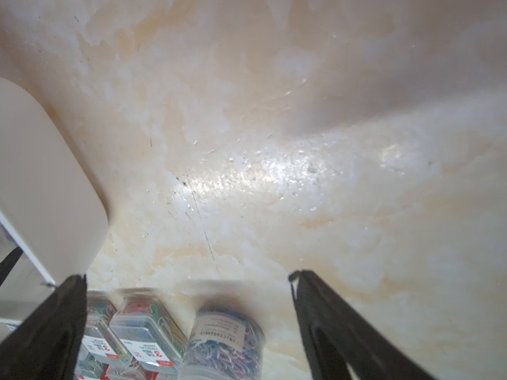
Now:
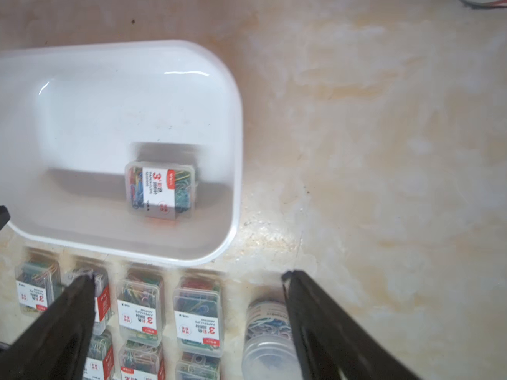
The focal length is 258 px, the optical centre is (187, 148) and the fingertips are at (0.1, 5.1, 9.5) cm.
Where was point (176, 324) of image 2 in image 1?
[128, 349]
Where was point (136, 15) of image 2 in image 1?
out of view
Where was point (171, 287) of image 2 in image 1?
[115, 312]
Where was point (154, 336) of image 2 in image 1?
[119, 360]
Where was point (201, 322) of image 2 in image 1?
[144, 347]
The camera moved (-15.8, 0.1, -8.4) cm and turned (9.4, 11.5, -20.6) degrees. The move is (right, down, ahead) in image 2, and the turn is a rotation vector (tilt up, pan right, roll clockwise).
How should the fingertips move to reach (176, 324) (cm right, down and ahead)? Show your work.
Match in image 1: (128, 349)
Lens distortion: small
Corrected for the turn = (128, 349) rotated by (-9.4, -11.5, 20.6) degrees = (-42, 400)
Shift in x = -42 - 176 = -218 px
Pixels from centre = -42 - 187 = -229 px
Depth = (focal length * move right - pixels from centre * move ahead) / shift = (258 * (-15.8) - (-229) * (-8.4)) / (-218) = (-4076.4 - 1923.6) / (-218) = -6000 / (-218) = 27.5 cm
Right of the camera ~ -1.1 cm
Down from the camera ~ 17.4 cm
From the fingertips = (right, down, depth) - fingertips = (-1.1, 17.4, 27.5) - (0.1, 5.1, 9.5) = (-1.2, 12.3, 18.0) cm
Between the fingers? no
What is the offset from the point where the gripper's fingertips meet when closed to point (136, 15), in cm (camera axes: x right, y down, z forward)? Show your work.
Match in image 1: out of view, so can't triangulate
Depth ~ 25.2 cm
Right of the camera ~ -5.0 cm
Down from the camera ~ -12.1 cm
From the fingertips = (right, down, depth) - fingertips = (-5.0, -12.1, 25.2) - (0.1, 5.1, 9.5) = (-5.1, -17.2, 15.7) cm
Between the fingers? no
